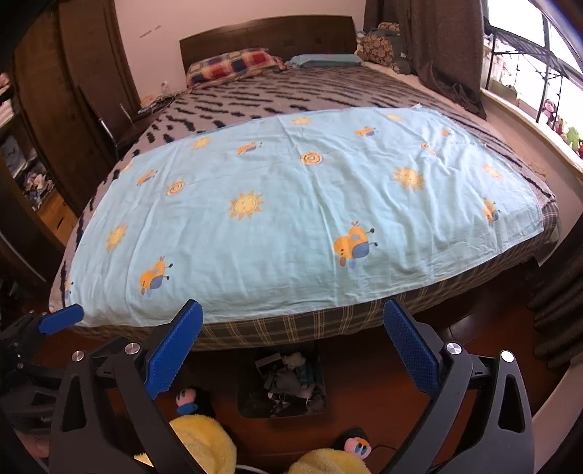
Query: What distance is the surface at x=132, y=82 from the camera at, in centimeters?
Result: Approx. 127.9 centimetres
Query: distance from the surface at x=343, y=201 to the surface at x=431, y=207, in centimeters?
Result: Approx. 14.5 centimetres
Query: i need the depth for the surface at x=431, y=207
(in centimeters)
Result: Approx. 30.1 centimetres
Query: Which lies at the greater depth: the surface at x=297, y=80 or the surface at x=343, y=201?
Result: The surface at x=297, y=80
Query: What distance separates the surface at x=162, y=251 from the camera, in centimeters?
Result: Approx. 31.8 centimetres
